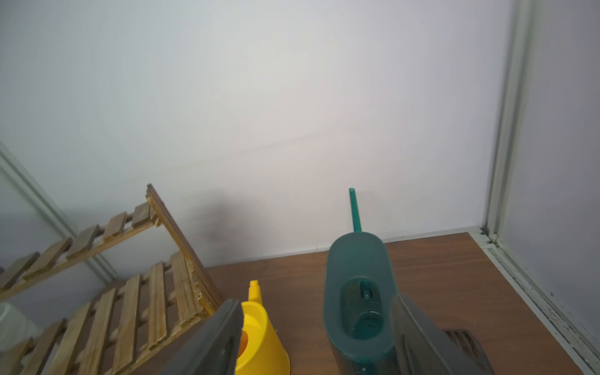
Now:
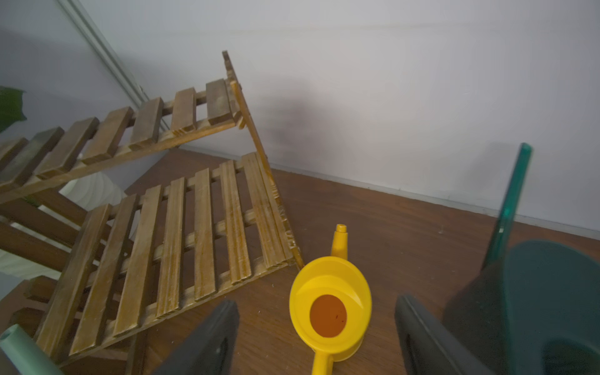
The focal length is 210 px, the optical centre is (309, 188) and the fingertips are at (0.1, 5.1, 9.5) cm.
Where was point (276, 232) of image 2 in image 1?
[192, 297]
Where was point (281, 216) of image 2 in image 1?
[196, 281]
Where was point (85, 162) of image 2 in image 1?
[25, 278]
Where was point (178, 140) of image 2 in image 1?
[107, 244]
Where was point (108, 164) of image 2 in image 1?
[45, 276]
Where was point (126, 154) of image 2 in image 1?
[62, 264]
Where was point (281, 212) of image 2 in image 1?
[195, 280]
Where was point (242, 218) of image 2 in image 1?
[165, 299]
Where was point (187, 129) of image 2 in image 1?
[115, 235]
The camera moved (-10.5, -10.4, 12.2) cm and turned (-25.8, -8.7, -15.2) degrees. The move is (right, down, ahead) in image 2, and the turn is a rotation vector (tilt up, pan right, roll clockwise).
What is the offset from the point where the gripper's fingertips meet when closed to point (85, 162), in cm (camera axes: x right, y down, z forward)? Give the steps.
Same point in image 1: (25, 278)
Lens distortion: small, but non-square pixels can throw off triangulation
Depth by eye ≈ 20.9 cm
Right of the camera ≈ -22.5 cm
Down from the camera ≈ -2.4 cm
From the fingertips = (right, down, depth) − fingertips = (-22.5, -2.4, 20.9) − (0.1, 5.1, 9.5) = (-22.6, -7.5, 11.4) cm
Between the fingers? no
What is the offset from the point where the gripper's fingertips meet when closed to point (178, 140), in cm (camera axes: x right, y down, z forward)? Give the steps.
Same point in image 1: (107, 244)
Lens distortion: small, but non-square pixels can throw off triangulation
Depth by eye ≈ 22.2 cm
Right of the camera ≈ -14.0 cm
Down from the camera ≈ -4.8 cm
From the fingertips = (right, down, depth) − fingertips = (-14.0, -4.8, 22.2) − (0.1, 5.1, 9.5) = (-14.1, -9.9, 12.7) cm
Between the fingers? no
